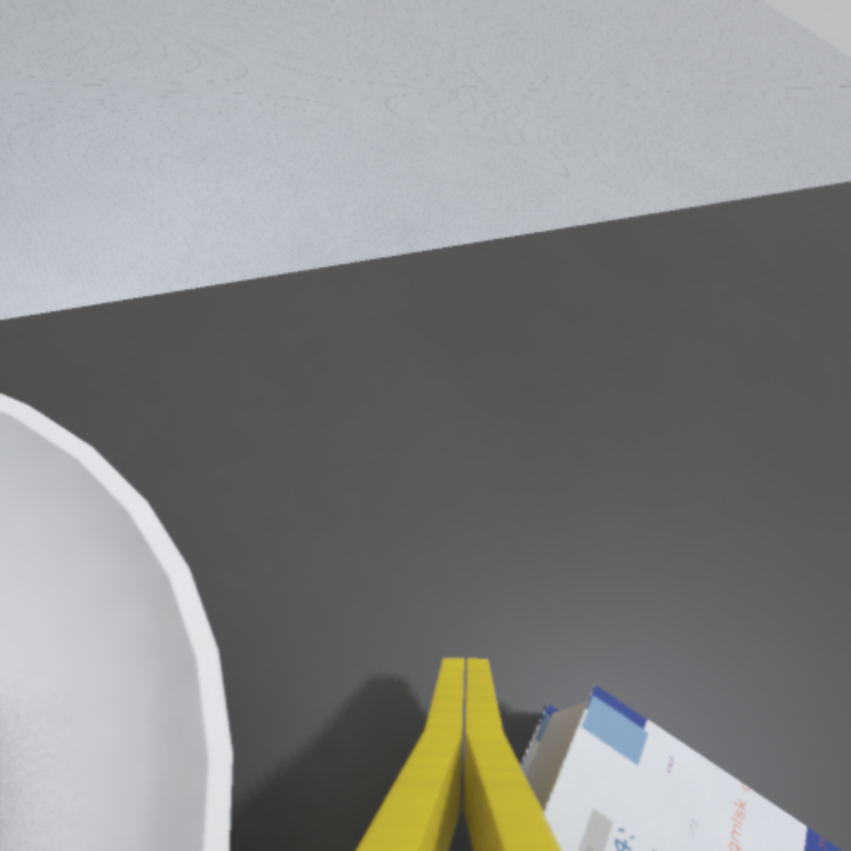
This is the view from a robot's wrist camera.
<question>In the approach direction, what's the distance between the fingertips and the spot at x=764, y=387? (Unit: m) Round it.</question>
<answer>Close to 0.14 meters.</answer>
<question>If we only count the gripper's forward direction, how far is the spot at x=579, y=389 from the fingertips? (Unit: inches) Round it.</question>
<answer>Close to 4 inches.</answer>
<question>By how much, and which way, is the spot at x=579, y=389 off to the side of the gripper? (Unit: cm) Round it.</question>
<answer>From here, 4 centimeters to the right.</answer>
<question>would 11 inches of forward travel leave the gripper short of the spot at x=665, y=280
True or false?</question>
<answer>False</answer>
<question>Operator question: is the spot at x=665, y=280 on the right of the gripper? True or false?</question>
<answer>True</answer>
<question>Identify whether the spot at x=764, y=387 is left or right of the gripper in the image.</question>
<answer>My answer: right.</answer>
